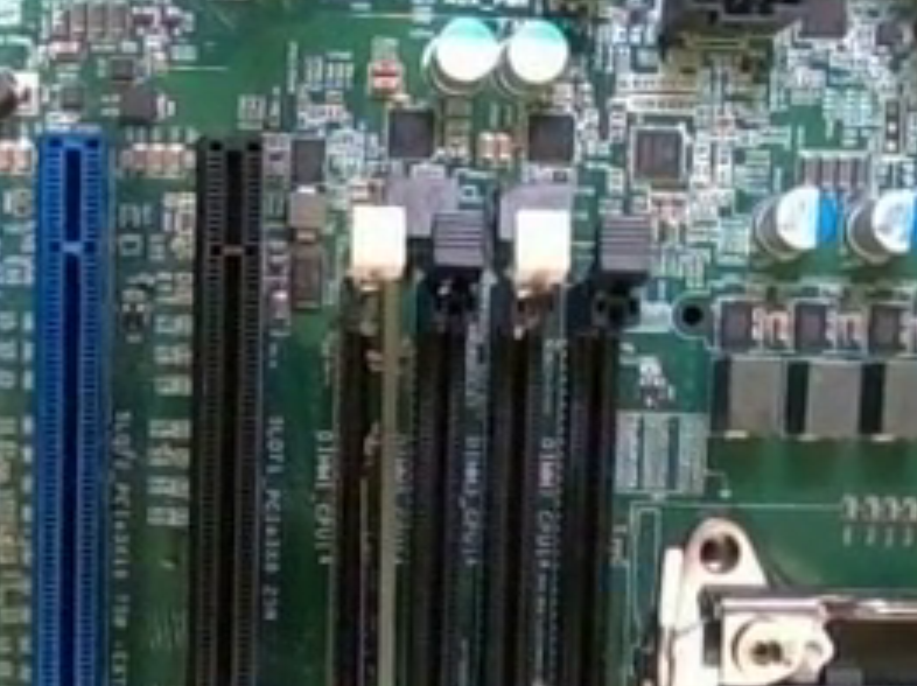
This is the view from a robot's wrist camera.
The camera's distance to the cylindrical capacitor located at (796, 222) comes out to 17.8cm.
